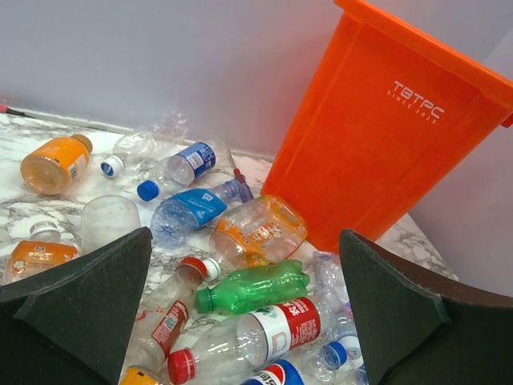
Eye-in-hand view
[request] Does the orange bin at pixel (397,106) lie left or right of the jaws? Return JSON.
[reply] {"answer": "right"}
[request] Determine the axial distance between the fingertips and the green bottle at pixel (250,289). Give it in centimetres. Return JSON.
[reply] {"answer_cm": 9.2}
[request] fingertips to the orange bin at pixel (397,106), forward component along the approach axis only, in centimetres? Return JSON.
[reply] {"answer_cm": 29.1}
